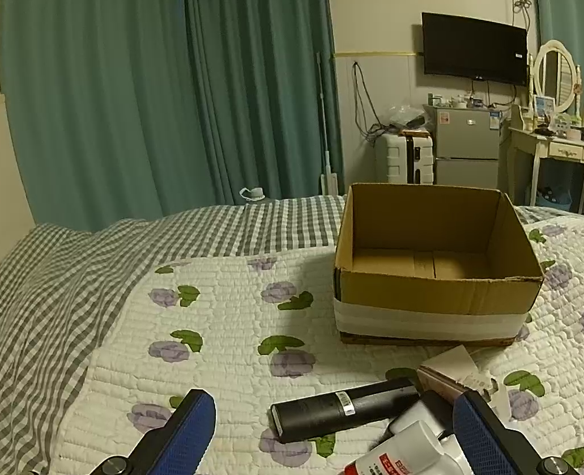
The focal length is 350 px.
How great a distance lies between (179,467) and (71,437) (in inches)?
9.90

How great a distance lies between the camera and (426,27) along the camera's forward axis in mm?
1803

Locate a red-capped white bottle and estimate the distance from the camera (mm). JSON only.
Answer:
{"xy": [391, 466], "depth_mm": 209}

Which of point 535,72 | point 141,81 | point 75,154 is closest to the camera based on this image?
point 75,154

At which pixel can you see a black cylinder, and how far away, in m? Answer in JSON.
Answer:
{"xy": [340, 407], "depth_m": 0.290}

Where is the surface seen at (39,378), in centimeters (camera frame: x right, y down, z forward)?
(-29.3, 13.9, 29.5)

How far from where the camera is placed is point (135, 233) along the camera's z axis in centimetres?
71.6

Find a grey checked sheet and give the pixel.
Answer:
(6, 310)

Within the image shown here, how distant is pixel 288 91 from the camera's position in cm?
221.7

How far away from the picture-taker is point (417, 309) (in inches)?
12.78

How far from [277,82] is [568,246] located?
2.111 m

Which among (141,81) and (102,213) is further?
(141,81)

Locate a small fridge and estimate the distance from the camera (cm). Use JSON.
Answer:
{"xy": [465, 146], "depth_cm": 178.5}

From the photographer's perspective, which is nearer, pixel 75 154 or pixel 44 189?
pixel 44 189

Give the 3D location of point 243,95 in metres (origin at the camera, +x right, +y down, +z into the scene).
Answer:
(-0.344, -0.982, 2.249)

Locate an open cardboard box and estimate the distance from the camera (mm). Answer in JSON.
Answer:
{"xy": [437, 305], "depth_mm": 316}

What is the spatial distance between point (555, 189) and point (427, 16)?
1.438 metres

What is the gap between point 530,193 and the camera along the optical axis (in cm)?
177.8

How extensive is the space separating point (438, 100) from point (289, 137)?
0.996 m

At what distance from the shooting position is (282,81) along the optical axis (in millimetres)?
2177

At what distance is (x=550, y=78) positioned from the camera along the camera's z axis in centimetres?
172.6

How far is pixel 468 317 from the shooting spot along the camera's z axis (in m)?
0.316
